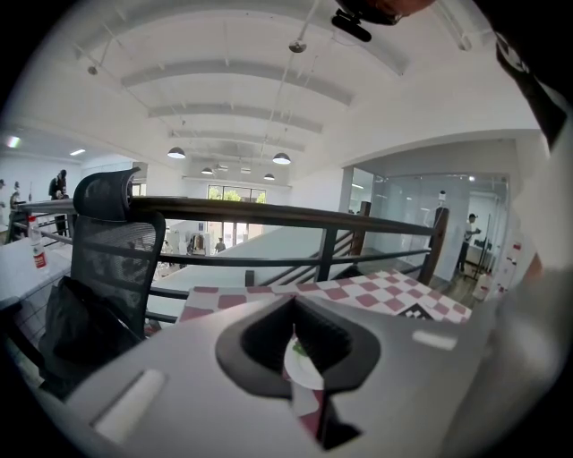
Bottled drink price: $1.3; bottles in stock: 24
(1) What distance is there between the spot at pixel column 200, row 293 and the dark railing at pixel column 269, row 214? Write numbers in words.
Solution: One foot.
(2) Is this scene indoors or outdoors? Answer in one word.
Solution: Indoors
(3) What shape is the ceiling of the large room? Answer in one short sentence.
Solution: The ceiling is curved like an arch.
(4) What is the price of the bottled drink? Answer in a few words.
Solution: $1.3
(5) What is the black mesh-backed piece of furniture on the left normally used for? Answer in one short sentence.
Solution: It is normally used for sitting on, such as at a desk.
